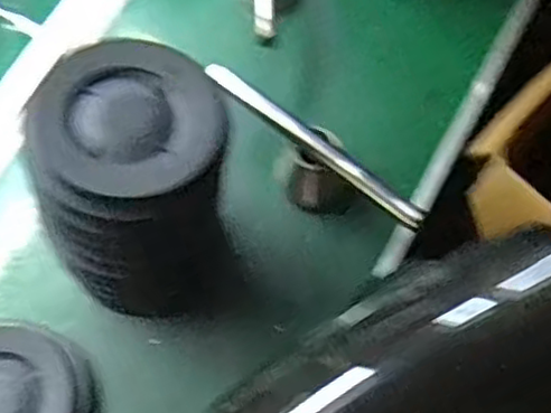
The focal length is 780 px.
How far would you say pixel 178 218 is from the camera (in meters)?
0.620

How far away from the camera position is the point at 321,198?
66.1 cm

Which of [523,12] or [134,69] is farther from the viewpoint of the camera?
[523,12]

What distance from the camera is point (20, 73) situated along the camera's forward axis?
70.1 cm

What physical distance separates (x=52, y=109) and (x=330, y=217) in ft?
0.886

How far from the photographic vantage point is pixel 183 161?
46.1cm

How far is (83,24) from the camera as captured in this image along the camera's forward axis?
0.730m

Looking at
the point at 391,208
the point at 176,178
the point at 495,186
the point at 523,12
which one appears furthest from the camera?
the point at 523,12

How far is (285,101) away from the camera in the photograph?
2.295 feet

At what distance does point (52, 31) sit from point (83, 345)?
0.980 feet

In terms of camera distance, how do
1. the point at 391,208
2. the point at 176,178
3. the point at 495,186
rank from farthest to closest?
the point at 495,186
the point at 391,208
the point at 176,178

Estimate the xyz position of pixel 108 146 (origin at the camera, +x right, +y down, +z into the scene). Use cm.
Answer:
(-9.7, -3.5, 46.1)

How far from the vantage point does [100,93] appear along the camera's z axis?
0.476 meters

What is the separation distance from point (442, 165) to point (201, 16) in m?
0.264

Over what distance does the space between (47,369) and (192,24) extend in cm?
33.7

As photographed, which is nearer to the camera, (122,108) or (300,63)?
(122,108)

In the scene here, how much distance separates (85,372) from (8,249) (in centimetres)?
13.4

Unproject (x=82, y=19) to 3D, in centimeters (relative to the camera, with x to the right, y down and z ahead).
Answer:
(-17.5, -16.9, 73.2)

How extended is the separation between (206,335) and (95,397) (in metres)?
0.097

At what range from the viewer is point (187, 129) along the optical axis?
471 millimetres

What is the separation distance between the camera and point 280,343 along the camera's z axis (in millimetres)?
615

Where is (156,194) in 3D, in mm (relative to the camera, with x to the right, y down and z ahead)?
(-69, -7, 453)
